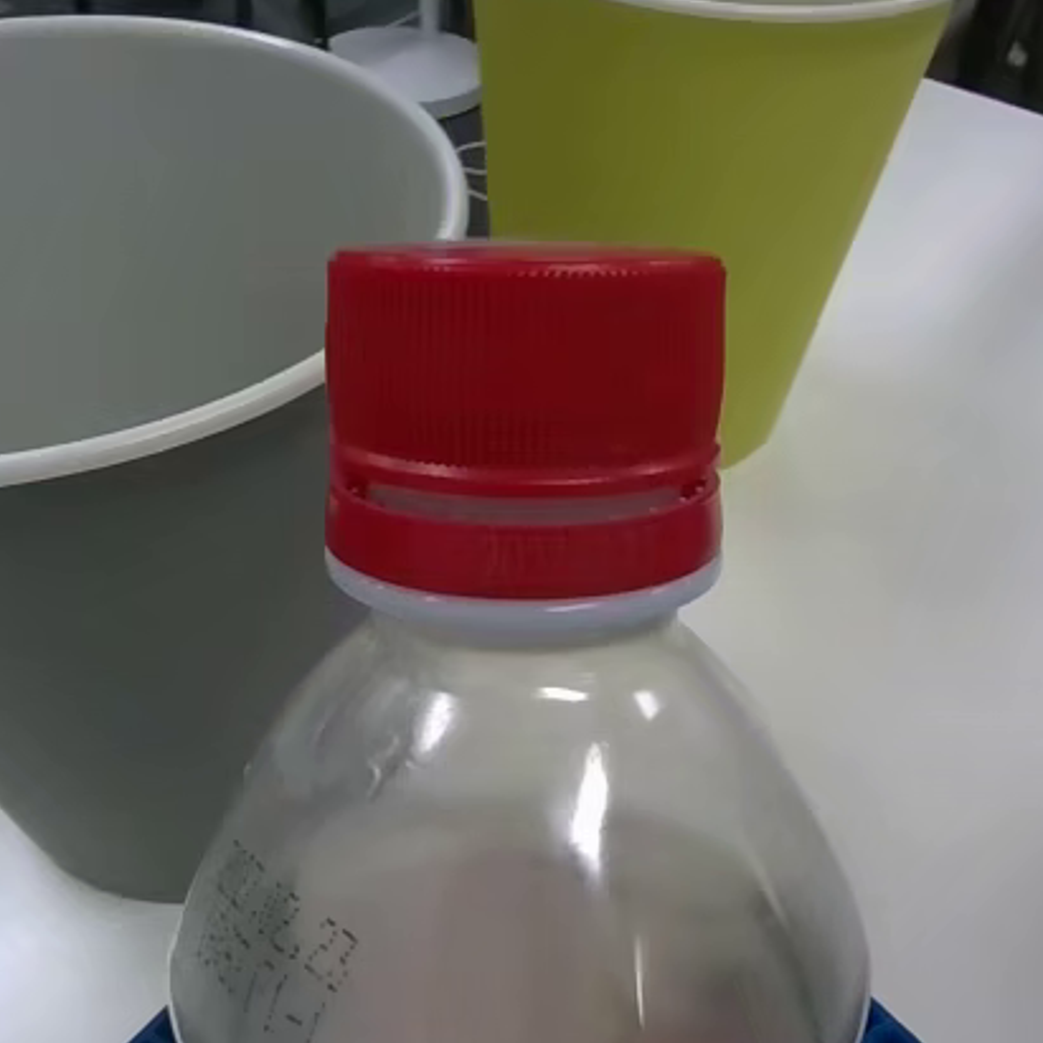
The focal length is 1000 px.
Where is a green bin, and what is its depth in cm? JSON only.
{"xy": [709, 118], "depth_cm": 36.3}
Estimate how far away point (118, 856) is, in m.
0.327
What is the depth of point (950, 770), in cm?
41.7
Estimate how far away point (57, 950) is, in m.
0.347
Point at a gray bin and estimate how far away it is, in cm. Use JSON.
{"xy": [125, 473], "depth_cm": 19.1}
